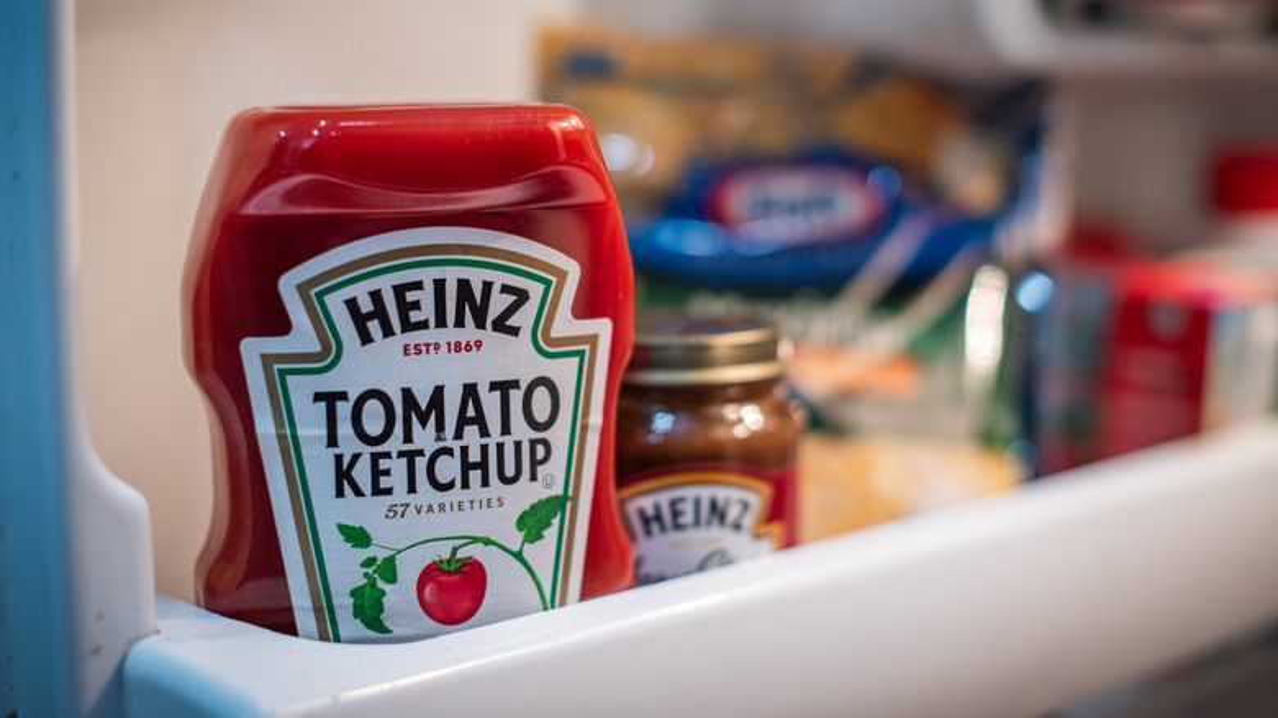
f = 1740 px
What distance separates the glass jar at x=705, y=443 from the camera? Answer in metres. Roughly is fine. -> Estimated at 0.64 m.
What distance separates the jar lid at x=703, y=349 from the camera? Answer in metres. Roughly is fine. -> Estimated at 0.65 m.
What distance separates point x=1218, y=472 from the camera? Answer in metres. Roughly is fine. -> Estimated at 0.82 m.
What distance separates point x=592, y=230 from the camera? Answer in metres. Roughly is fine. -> Estimated at 0.57 m.
